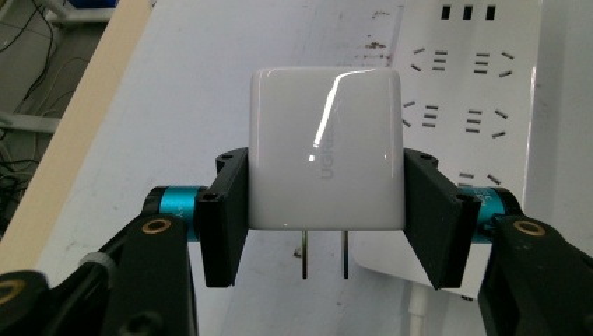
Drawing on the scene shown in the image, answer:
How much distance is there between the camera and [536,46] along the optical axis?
190mm

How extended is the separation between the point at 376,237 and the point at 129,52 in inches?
13.63

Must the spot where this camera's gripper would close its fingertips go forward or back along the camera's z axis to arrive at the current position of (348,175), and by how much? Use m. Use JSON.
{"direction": "back", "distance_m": 0.036}

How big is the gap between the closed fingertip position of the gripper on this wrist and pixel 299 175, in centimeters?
3.7

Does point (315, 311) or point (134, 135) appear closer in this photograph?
point (315, 311)

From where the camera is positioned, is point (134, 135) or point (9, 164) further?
point (9, 164)

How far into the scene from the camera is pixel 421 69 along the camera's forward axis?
207mm

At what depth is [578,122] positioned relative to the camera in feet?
0.646

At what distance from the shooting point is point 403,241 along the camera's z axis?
176mm

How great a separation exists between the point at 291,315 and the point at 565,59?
0.857ft

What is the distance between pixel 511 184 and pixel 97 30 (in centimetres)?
180.2

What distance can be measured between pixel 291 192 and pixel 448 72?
0.175 meters

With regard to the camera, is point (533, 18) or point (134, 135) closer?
point (533, 18)

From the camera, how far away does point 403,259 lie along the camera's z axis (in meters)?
0.173

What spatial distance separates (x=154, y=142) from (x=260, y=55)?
0.131m

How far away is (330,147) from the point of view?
7.8cm

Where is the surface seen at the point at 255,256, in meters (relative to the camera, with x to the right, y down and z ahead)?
(-0.031, 0.066, 0.228)

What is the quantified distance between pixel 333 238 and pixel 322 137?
15.1 centimetres

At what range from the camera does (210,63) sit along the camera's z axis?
300 mm

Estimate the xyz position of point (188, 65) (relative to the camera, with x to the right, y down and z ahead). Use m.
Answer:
(-0.110, -0.105, 0.308)

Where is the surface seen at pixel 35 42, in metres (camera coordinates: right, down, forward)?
(-1.342, -0.645, 1.551)

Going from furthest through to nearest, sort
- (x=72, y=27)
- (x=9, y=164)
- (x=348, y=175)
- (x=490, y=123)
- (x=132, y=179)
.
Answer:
(x=72, y=27), (x=9, y=164), (x=132, y=179), (x=490, y=123), (x=348, y=175)

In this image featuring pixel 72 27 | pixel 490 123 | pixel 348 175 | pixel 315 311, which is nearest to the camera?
pixel 348 175

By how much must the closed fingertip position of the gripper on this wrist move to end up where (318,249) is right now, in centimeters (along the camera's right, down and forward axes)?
(0.6, 5.1, 10.3)

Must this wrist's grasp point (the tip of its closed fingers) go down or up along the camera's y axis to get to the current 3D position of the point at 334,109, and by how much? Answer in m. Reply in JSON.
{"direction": "up", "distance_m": 0.023}

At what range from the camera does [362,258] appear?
7.04 inches

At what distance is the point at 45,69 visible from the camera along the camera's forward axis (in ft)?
4.807
